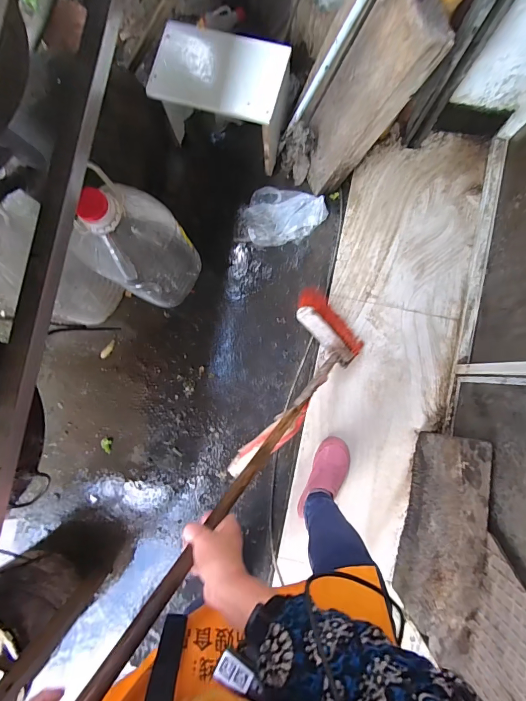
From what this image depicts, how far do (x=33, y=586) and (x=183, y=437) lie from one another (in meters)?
0.516

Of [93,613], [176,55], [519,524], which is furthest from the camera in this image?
[93,613]

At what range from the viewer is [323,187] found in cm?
108.6

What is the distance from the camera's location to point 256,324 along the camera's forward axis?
1126 millimetres

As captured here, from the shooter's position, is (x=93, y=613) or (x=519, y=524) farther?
(x=93, y=613)

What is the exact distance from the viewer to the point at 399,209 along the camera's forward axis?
112.7 cm

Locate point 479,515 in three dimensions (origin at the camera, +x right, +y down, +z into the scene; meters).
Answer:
(0.477, 0.364, 0.806)

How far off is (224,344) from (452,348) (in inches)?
26.85

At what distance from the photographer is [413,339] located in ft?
3.576

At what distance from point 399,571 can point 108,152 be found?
1.338 metres

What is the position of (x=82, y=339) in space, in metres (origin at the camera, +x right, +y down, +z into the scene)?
(-0.567, -0.034, 1.150)

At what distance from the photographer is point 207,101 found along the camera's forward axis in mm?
970

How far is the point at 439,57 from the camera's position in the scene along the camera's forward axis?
0.713m

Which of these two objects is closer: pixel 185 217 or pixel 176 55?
pixel 176 55

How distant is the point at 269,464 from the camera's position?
109.7cm

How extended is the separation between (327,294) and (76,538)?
1107 mm

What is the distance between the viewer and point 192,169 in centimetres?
116.1

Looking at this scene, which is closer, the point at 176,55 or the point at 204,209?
the point at 176,55

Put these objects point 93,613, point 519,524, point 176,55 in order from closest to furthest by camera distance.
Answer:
1. point 519,524
2. point 176,55
3. point 93,613

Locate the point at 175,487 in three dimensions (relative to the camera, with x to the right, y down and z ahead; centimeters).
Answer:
(-26.8, 41.8, 111.4)

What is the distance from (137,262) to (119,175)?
0.852ft

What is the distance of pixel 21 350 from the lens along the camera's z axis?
554 millimetres

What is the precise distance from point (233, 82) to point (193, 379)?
81.1 cm
